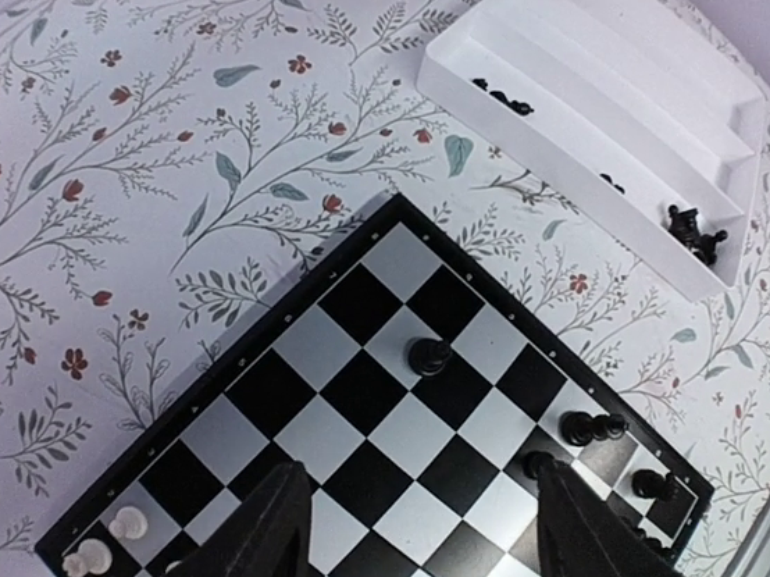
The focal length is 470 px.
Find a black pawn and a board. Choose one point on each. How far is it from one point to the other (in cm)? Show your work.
Black pawn: pixel (428, 353), depth ≈ 22.5 cm
Board: pixel (424, 502), depth ≈ 20.6 cm
Gap across the image ≈ 7.2 cm
Depth gap = 22.5 − 20.6 = 1.9 cm
Straight-line distance = √(gap across the image² + depth gap²) = √(7.2² + 1.9²) = 7.4 cm
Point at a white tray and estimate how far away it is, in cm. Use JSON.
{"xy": [567, 36], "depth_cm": 37.2}
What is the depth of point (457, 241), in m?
0.28
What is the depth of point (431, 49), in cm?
29.1
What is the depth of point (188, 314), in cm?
22.8
